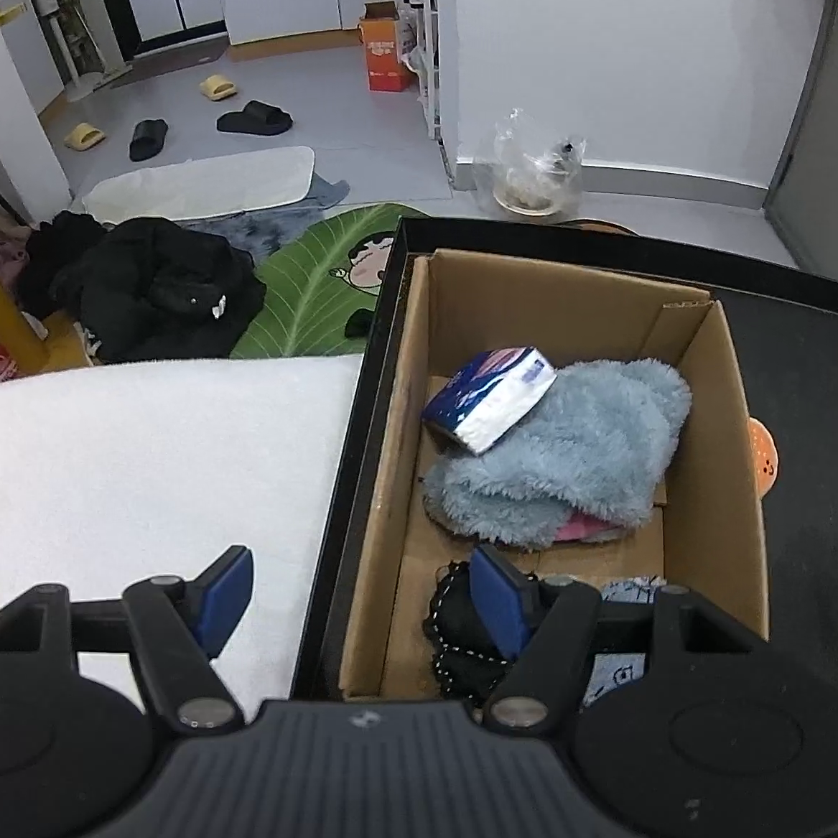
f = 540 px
Distance of the fluffy blue cloth from the lens?
A. 12.3 cm
B. 21.1 cm
B. 21.1 cm
Planning a pinch grasp on the tissue pack: how wide is it?
A. 5.5 cm
B. 1.8 cm
C. 3.8 cm
D. 2.6 cm
A. 5.5 cm
Let me check the distance from the white bed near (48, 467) to the fluffy blue cloth near (565, 453).
A. 32.2 cm
B. 18.4 cm
A. 32.2 cm
Can you tell me whether the white bed or the cardboard box is closer to the camera?
A. the cardboard box
B. the white bed
A. the cardboard box
What's the camera's distance to the tissue pack?
A. 11.8 cm
B. 6.3 cm
C. 41.2 cm
D. 22.1 cm
D. 22.1 cm
